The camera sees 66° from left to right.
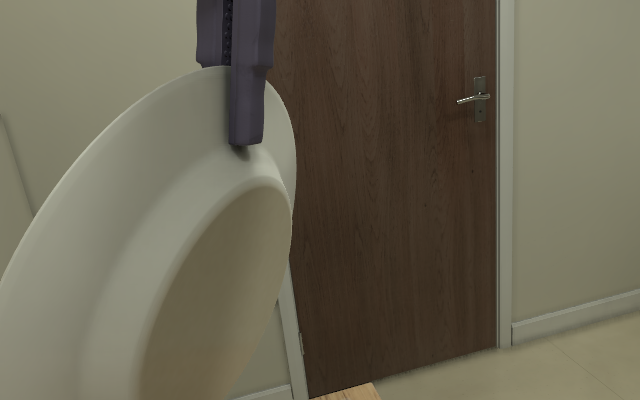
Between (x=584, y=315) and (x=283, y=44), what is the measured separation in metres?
1.64

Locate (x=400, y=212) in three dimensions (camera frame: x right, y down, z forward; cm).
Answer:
(27.9, 4.3, 171.0)

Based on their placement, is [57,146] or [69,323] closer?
[69,323]

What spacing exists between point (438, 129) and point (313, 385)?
102.2cm

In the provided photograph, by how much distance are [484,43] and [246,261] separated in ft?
5.15

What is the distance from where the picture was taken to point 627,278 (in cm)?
207.6

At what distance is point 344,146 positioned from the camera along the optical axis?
159.0 cm

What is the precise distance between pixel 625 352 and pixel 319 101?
4.941 ft

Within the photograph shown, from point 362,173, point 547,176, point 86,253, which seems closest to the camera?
point 86,253

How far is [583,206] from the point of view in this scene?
1909 millimetres

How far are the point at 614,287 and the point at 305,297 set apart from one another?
1.34 m

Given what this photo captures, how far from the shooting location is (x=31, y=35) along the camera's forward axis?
4.204 ft

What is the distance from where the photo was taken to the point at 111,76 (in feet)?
4.45

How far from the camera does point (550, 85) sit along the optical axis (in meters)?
1.72

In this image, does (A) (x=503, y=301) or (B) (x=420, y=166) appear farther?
(A) (x=503, y=301)

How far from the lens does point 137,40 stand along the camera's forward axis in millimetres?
1349

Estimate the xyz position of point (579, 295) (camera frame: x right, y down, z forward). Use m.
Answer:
(1.067, 0.393, 2.032)

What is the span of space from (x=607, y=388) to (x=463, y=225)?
74.2 cm

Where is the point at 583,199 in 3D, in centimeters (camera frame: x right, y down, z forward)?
(101.4, -0.2, 190.0)

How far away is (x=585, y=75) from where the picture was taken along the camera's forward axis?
5.740 ft

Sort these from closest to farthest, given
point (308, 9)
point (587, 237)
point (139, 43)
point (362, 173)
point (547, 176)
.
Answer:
point (139, 43)
point (308, 9)
point (362, 173)
point (547, 176)
point (587, 237)

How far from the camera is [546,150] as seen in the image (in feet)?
5.88

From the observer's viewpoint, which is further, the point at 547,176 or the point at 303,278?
the point at 547,176
